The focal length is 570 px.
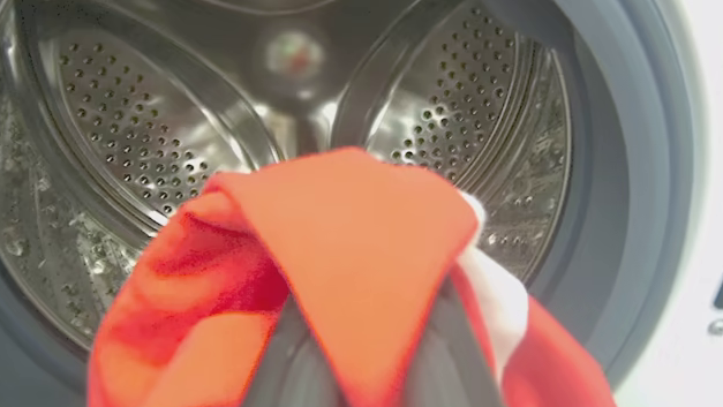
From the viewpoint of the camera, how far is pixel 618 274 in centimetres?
24.3

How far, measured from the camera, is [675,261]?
0.785ft

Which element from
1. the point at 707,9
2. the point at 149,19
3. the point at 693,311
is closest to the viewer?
the point at 707,9

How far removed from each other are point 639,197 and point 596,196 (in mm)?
31

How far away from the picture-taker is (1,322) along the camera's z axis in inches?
11.71

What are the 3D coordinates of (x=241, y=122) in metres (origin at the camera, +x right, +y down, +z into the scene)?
(-0.131, -0.088, 0.623)

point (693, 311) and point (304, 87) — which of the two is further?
point (304, 87)

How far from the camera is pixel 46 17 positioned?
21.54 inches

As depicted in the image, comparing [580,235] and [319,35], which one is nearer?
[580,235]

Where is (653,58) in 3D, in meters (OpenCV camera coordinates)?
(0.106, -0.053, 0.198)

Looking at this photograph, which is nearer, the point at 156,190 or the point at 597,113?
the point at 597,113

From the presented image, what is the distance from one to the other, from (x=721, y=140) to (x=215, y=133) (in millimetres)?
512

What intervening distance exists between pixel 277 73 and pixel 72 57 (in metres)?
0.20

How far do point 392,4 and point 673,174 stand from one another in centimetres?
41.6

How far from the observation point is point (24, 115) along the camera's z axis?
0.55 meters

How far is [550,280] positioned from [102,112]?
498 mm

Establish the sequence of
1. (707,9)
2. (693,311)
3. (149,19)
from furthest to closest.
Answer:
(149,19)
(693,311)
(707,9)

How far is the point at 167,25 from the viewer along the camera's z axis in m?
0.57

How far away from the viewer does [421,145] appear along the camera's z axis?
25.72 inches

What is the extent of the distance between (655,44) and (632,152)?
0.139 feet

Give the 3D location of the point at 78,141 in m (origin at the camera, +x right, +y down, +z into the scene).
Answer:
(-0.295, -0.065, 0.599)

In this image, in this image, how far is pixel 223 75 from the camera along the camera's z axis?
600mm

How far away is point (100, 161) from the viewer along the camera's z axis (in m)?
0.61
